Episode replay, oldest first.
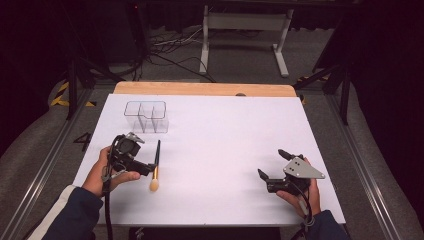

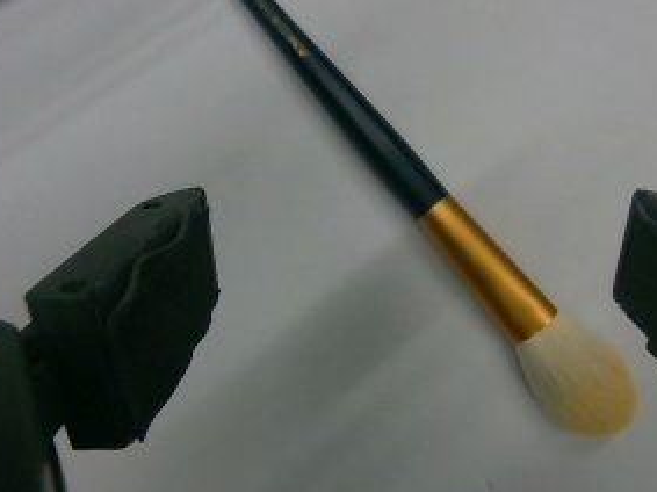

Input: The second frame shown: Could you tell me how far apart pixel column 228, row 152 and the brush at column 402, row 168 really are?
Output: Approx. 0.055 m.
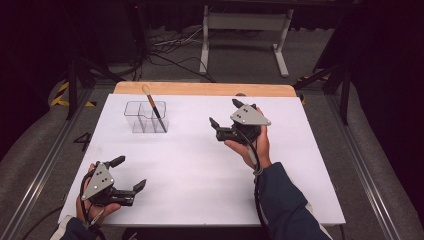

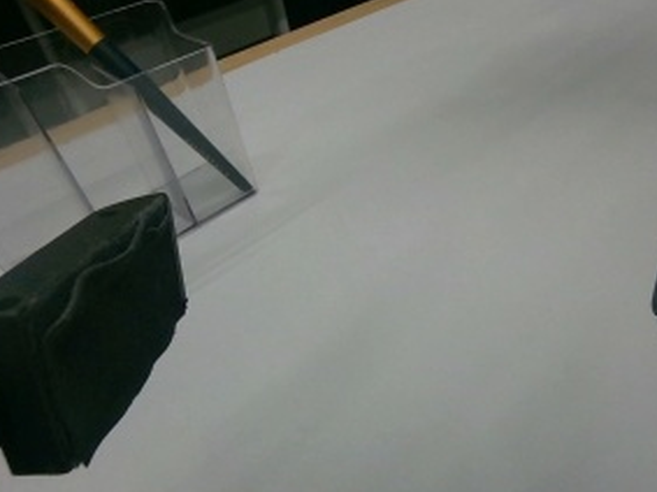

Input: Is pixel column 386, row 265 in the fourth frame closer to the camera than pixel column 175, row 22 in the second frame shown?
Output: No.
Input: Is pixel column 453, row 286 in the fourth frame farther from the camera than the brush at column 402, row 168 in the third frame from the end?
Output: Yes.
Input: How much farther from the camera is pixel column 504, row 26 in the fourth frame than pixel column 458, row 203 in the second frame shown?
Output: 0.295 m.
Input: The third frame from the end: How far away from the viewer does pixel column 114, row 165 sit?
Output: Approx. 0.162 m.
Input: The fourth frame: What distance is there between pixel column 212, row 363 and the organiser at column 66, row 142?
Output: Approx. 0.113 m.
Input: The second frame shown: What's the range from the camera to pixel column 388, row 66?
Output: Approx. 0.164 m.
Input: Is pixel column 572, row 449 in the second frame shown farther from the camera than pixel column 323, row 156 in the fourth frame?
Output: No.
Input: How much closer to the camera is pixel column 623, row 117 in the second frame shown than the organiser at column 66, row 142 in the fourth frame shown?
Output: 0.068 m.
